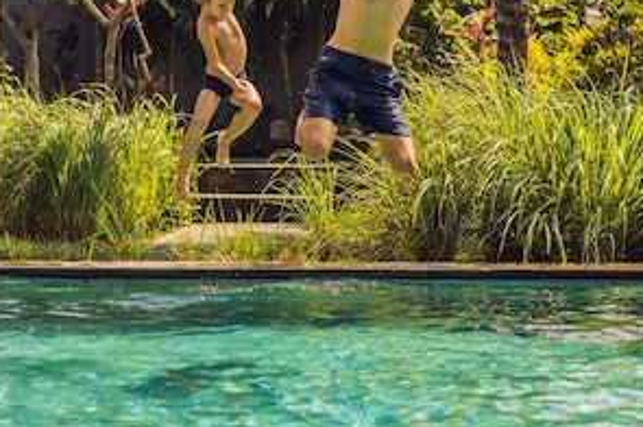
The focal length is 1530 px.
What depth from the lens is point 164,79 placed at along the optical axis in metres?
16.5

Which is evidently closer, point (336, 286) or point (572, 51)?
point (336, 286)

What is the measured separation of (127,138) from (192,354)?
4464mm

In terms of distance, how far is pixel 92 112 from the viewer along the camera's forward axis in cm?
1108

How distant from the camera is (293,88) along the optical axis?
727 inches

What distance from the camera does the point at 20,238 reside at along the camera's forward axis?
10.7 meters

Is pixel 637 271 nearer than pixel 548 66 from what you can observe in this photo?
Yes

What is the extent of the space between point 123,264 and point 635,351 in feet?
11.7

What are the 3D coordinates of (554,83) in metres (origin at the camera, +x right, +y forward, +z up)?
(1.94, 12.72, 1.08)

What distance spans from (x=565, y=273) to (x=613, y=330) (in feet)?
5.55

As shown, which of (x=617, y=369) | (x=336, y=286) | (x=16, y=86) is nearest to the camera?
(x=617, y=369)

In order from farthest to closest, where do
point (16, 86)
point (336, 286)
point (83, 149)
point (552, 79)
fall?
1. point (16, 86)
2. point (552, 79)
3. point (83, 149)
4. point (336, 286)

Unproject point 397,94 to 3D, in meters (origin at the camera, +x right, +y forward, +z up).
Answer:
(0.46, 9.24, 0.72)

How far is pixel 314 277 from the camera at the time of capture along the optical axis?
363 inches

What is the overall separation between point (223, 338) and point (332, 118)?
246cm

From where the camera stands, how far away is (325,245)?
33.0 ft

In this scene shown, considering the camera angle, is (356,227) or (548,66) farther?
(548,66)

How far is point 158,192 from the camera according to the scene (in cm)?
1131

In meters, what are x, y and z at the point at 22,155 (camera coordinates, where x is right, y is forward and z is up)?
(-2.14, 10.91, 0.41)

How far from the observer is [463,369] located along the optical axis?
6.31m

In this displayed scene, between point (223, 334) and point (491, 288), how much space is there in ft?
7.26

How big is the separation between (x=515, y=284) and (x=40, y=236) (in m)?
3.75

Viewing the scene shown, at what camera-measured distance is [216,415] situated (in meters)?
5.38
